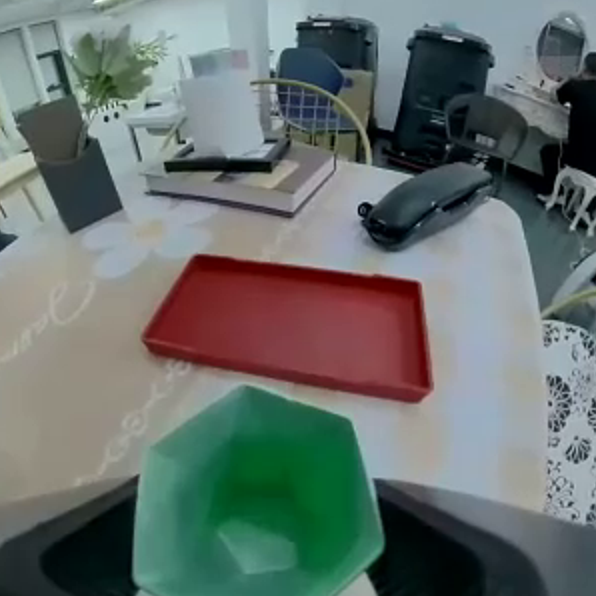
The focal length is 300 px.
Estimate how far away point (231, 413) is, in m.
0.089
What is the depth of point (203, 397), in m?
0.192
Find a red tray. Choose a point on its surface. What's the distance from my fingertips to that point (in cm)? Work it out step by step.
Where the fingertips would meet: at (244, 467), depth ≈ 10.7 cm
Red tray: at (317, 327), depth ≈ 21.9 cm
Ahead = object depth - fingertip depth = 21.9 - 10.7 = 11.2 cm
Right of the fingertips ≈ 4.7 cm
Down from the fingertips ≈ -5.2 cm
Straight-line distance = √(ahead² + right² + down²) = √(11.2² + 4.7² + (-5.2)²) = 13.2 cm
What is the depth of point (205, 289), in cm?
25.3
